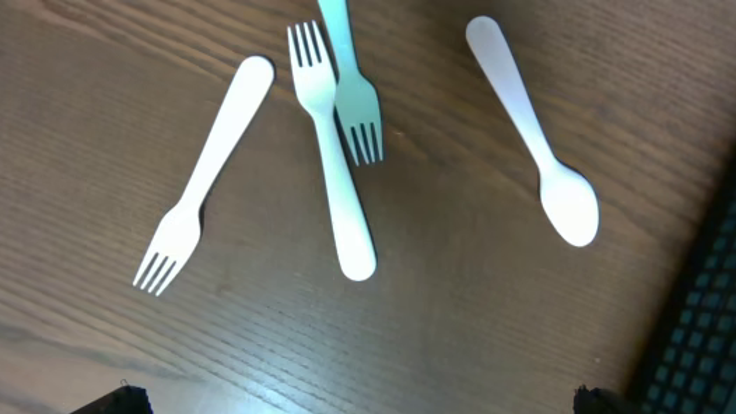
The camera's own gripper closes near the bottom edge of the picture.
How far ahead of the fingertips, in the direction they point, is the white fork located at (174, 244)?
18.6 cm.
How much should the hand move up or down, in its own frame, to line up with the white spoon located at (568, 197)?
2.3 cm down.
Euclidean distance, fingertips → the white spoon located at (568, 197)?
24.3 cm.
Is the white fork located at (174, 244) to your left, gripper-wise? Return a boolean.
True
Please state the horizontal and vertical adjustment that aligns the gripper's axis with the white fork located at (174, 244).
11.5 cm left and 4.8 cm down.
